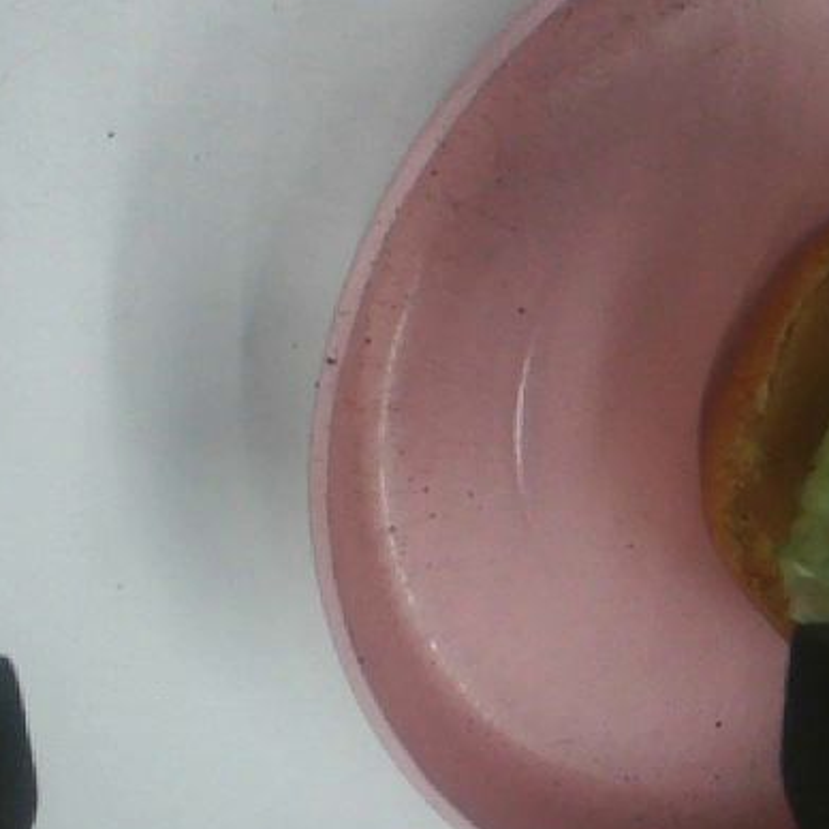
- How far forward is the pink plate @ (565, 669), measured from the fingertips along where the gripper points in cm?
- Approximately 8.3 cm
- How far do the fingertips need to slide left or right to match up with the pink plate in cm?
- Right 3.6 cm
